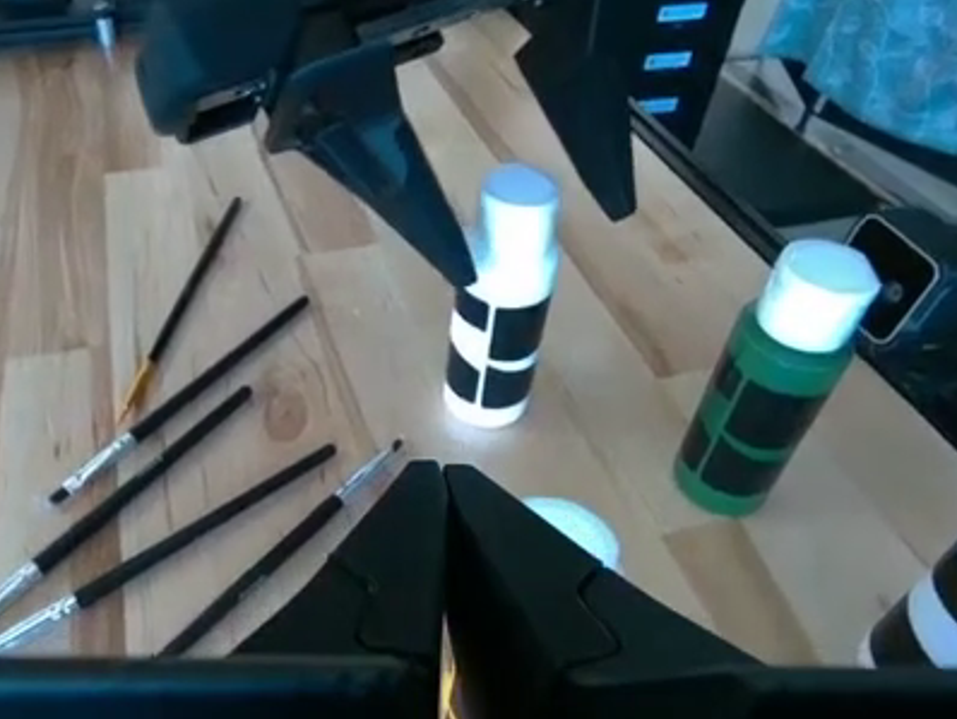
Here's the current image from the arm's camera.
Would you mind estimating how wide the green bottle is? around 0.033 metres
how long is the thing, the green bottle around 0.100 metres
